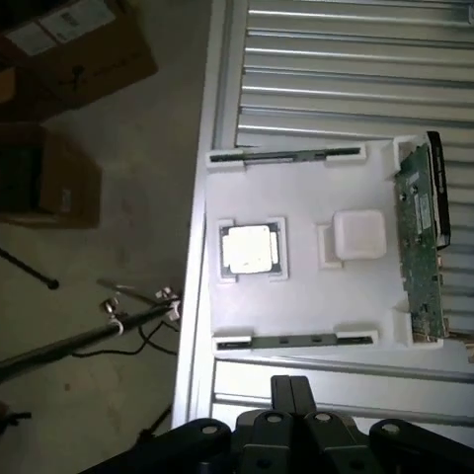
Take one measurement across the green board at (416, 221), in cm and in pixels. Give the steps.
Real span ≈ 15.1 cm
Edge pixels: (410, 155), (427, 341)
Span in the image = √((427 − 410)² + (341 − 155)²) = 187 px
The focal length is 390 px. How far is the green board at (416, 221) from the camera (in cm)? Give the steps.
Depth = focal length × real span ÷ span in the image = 390 × 15.1 ÷ 187 = 31.5 cm
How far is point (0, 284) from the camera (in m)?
1.26
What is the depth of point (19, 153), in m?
1.03
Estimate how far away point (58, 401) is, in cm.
121.9
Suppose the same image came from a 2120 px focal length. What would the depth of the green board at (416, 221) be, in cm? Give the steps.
Depth = focal length × real span ÷ span in the image = 2120 × 15.1 ÷ 187 = 171.2 cm
